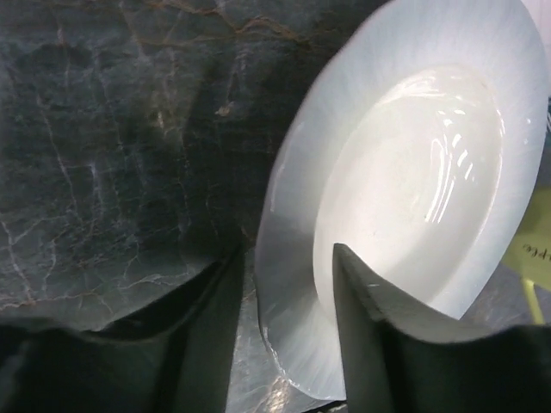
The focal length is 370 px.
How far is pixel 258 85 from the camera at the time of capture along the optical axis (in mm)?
132

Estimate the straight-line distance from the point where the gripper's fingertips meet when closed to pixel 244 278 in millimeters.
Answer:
23

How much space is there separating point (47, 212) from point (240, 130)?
65 millimetres

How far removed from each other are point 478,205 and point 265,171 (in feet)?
0.419

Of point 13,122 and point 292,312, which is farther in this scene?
point 292,312

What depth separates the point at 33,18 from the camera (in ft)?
0.305

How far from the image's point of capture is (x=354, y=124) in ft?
0.386

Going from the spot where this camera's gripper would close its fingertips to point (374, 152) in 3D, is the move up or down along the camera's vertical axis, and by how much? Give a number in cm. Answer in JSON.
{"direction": "up", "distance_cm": 4.3}

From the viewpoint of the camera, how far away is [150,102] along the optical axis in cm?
11.5

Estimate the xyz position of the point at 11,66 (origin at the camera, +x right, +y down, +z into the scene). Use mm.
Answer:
(-65, -35, 94)

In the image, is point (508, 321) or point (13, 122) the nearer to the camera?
point (13, 122)

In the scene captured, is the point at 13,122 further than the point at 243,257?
No

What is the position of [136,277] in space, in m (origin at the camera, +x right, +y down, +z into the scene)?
(-0.048, 0.025, 0.132)

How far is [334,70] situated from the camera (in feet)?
0.337

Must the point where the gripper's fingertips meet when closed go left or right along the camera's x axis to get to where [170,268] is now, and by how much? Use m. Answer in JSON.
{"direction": "left", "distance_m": 0.043}

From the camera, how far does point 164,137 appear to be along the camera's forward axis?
12.0 cm

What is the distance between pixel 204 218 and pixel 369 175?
76mm

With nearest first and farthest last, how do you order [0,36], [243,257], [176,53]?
[0,36] < [176,53] < [243,257]

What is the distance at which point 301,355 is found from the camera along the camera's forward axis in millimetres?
138

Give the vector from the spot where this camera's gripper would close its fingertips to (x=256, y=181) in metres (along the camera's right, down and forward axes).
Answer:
(-0.012, -0.029, -0.004)

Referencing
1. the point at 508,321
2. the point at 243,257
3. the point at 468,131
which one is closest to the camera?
the point at 243,257

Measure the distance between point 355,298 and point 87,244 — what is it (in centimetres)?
8.4

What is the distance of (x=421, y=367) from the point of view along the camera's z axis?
0.061m

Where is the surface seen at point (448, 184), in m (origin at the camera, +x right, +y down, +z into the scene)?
(0.093, -0.012, 0.196)

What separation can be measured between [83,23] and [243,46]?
1.86 inches

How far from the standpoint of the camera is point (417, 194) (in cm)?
19.2
